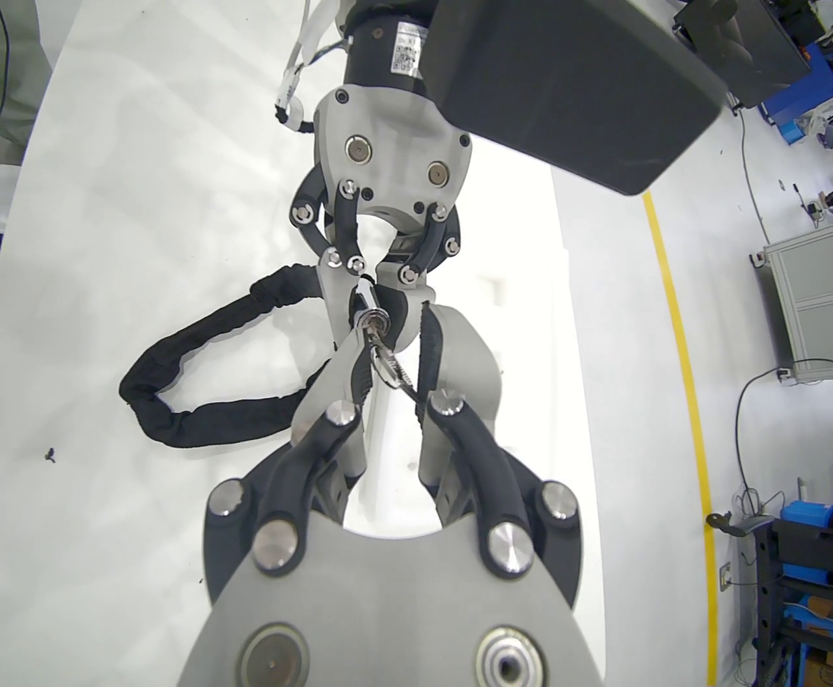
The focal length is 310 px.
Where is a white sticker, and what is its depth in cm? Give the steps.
Location: (406, 60)
Edges: (403, 74), (412, 24)
Size in pixels = √((412 - 403)² + (74 - 24)²) = 51 px
Real size ≈ 2.1 cm
Distance from the camera = focal length × real size / size in pixels = 310 × 2.1 / 51 = 12.8 cm
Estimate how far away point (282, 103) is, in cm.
14.8
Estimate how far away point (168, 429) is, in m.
0.242
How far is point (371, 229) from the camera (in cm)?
33.1
